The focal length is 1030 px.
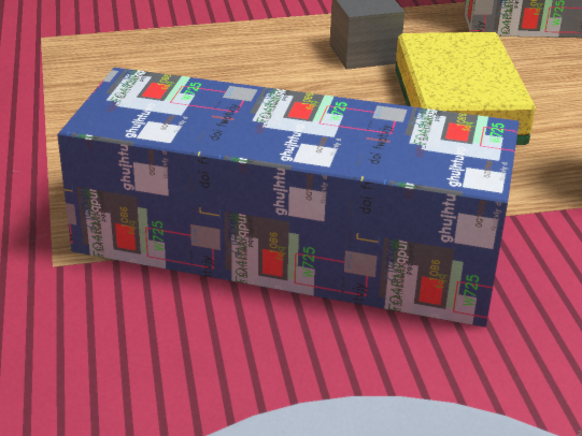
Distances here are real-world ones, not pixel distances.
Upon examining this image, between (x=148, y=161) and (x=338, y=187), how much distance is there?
8.5cm

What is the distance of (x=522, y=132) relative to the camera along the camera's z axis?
583 millimetres

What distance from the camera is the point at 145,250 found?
48.5 cm

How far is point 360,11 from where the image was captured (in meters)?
0.647

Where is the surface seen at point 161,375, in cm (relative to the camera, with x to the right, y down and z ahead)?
(-5.4, 6.6, 43.2)

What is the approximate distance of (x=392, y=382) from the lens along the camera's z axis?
0.433 metres

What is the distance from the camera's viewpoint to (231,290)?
47.9 cm

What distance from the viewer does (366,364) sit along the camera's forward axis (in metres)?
0.441

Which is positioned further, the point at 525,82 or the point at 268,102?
the point at 525,82

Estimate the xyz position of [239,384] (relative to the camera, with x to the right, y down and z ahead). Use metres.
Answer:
(-0.021, 0.069, 0.429)

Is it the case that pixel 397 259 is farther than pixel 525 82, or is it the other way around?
pixel 525 82

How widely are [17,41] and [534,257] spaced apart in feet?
1.238

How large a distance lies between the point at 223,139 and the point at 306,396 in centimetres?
11.9

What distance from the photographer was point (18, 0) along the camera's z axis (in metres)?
0.741

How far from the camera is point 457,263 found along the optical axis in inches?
17.55

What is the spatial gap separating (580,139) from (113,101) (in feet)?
0.893
